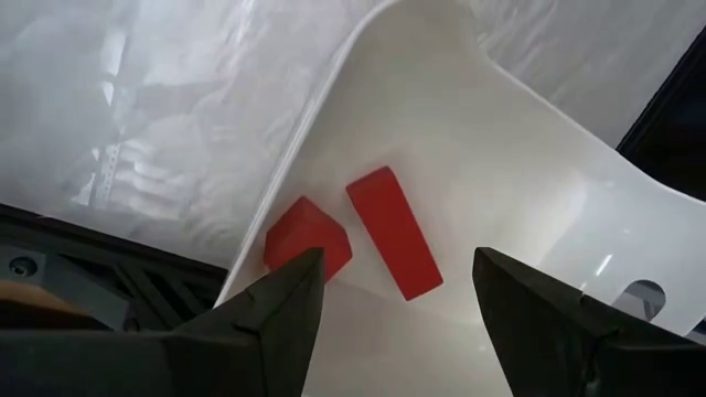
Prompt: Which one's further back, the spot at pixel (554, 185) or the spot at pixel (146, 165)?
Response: The spot at pixel (554, 185).

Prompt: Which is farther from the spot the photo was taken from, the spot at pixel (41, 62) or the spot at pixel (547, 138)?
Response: The spot at pixel (547, 138).

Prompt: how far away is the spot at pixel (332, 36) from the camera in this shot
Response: Approximately 16.2 centimetres.

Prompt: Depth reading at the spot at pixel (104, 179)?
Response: Approximately 16.8 centimetres.

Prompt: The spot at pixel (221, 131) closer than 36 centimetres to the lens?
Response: Yes.

